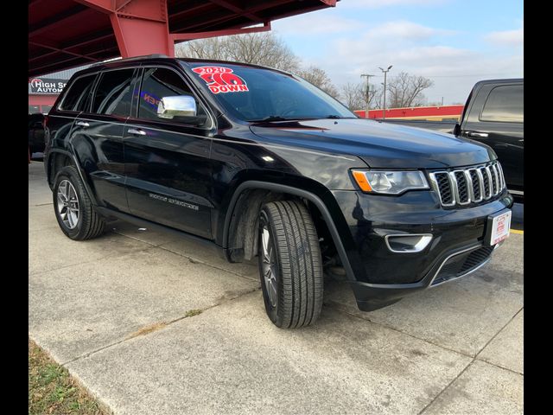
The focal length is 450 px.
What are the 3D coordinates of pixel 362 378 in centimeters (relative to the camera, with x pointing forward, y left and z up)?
(241, -46, -92)

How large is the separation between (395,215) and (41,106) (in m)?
62.4

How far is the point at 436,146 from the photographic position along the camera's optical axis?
268 centimetres

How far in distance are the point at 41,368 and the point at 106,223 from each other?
10.1 feet

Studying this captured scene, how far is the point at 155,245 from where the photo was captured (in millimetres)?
4793

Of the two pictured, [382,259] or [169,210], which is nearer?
[382,259]

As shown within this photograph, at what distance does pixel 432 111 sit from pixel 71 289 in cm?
5011

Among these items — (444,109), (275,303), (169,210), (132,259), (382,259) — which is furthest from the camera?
(444,109)

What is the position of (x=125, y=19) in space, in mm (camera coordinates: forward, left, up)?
(8422, 2845, 3547)

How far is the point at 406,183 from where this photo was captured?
242cm

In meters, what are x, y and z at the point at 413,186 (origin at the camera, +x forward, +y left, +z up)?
(2.42, -0.74, 0.11)

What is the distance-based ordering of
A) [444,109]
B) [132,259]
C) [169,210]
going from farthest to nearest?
[444,109]
[132,259]
[169,210]

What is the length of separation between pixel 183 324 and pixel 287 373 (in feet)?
2.89

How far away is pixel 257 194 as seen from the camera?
3107 millimetres

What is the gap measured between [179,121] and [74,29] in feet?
36.6

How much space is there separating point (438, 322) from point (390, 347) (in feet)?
1.68

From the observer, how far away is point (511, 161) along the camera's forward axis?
5898mm

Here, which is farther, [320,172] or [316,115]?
[316,115]

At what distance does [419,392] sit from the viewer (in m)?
2.29

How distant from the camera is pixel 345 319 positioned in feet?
10.2

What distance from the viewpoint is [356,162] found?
2.44 meters

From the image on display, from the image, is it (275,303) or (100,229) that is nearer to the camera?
(275,303)

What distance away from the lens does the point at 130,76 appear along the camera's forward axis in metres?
4.14
